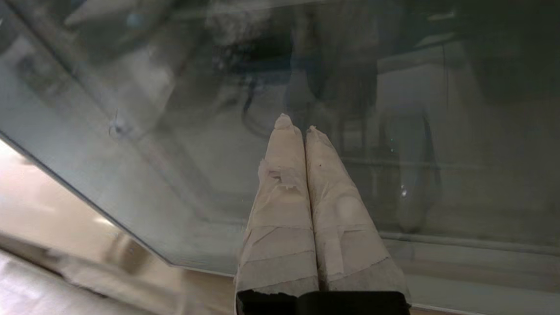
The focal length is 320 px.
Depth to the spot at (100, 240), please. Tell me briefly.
The depth is 403 millimeters.
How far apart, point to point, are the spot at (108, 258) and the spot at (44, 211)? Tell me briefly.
Straight line: 198 millimeters.
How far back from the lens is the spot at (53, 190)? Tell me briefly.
Approximately 497 millimeters.
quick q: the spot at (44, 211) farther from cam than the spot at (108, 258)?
Yes
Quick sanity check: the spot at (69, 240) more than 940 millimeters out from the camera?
No
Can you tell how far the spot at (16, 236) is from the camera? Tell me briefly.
Looks like 454 millimeters.
